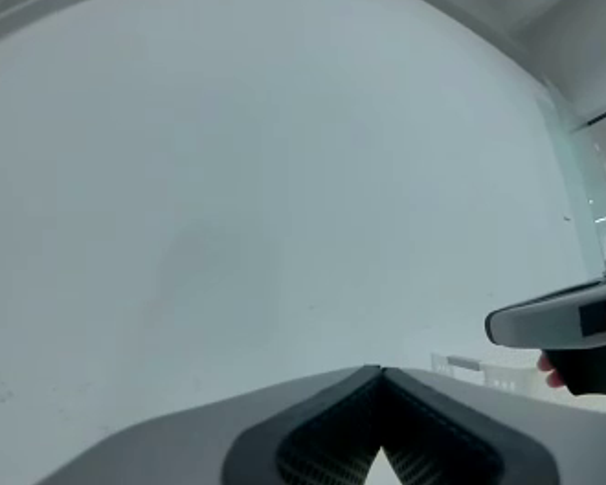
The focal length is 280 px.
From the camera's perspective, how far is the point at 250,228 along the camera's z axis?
55.7cm

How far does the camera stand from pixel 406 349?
570mm

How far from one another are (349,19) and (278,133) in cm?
58.1

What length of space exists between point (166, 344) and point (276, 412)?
0.474 m

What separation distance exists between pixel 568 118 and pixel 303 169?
1800 mm

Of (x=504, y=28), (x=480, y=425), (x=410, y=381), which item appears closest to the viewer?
(x=480, y=425)

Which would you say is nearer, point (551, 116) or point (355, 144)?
point (355, 144)

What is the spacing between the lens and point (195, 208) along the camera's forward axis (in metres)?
0.539

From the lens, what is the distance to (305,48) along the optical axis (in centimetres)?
70.5

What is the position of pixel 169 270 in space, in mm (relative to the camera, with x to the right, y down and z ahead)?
(-241, 51, 502)

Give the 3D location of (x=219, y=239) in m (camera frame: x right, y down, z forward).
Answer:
(-0.159, -0.005, 0.537)

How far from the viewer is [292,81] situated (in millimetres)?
666

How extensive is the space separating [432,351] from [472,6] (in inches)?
99.55

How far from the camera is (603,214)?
957mm

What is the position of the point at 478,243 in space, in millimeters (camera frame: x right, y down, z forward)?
(510, 4, 702)

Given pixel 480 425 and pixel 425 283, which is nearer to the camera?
pixel 480 425

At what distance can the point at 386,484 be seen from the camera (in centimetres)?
44.6

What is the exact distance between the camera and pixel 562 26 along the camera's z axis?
4.197 feet

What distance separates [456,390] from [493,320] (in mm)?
104

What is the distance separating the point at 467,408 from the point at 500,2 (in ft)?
9.531

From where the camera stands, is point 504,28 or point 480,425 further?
point 504,28

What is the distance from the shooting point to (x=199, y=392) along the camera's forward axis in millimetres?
464

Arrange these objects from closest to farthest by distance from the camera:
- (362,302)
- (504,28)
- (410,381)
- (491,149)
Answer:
(410,381), (362,302), (491,149), (504,28)
